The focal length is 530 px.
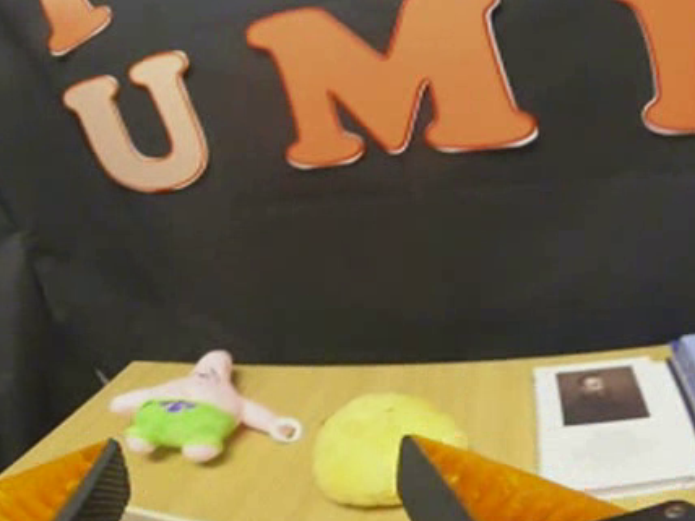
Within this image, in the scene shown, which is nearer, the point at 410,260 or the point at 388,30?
the point at 388,30

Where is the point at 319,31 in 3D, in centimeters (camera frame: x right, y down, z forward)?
(-2.7, -34.4, 63.9)

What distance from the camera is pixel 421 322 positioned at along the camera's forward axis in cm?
85.6

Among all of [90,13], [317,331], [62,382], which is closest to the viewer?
[90,13]

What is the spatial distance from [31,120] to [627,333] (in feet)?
3.72

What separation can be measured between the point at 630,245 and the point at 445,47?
1.288ft

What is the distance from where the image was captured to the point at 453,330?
2.769ft

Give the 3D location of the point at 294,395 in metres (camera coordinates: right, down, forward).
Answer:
(-0.071, 0.219, 0.728)

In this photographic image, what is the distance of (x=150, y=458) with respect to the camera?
2.096ft

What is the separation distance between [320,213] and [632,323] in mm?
524

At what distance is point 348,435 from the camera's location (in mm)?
504

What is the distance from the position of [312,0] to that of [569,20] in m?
0.33

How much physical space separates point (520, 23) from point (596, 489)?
1.932ft

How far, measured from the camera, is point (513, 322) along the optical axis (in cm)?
80.3

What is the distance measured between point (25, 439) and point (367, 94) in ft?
3.93

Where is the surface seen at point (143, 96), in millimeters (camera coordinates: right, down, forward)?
(-318, -306, 771)

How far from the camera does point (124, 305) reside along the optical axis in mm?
1069

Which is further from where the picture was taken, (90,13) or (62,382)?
(62,382)

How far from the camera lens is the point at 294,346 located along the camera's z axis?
969mm

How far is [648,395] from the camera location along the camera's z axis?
53.9cm

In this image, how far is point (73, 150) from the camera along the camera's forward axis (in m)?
0.87

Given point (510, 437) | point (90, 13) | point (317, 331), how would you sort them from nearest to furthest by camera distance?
point (510, 437) → point (90, 13) → point (317, 331)

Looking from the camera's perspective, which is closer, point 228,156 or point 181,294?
point 228,156
